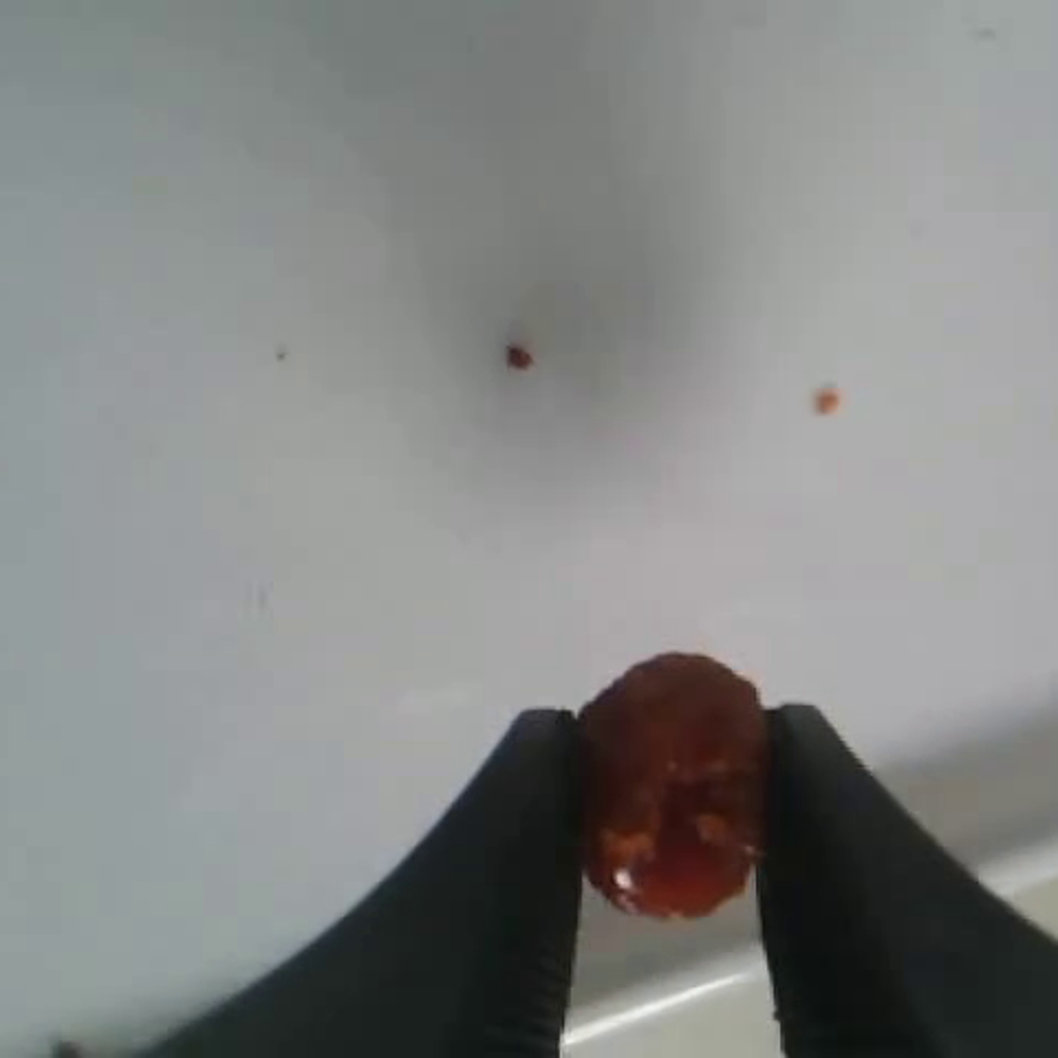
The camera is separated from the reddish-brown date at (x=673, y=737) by eleven centimetres.
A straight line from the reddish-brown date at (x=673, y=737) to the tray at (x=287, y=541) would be six centimetres long.
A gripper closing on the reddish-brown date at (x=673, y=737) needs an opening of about two centimetres.
